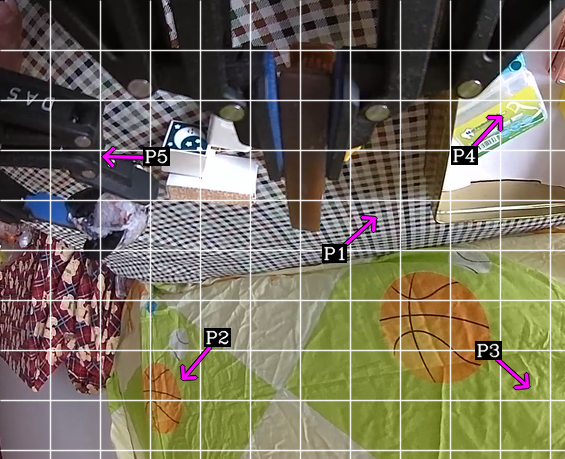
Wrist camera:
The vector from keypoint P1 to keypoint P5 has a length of 310 millimetres.
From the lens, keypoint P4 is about 152 millimetres away.
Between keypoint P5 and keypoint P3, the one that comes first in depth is keypoint P5.
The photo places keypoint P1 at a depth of 359 millimetres.
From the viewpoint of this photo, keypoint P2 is 524 millimetres away.
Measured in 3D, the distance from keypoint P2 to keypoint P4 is 629 millimetres.
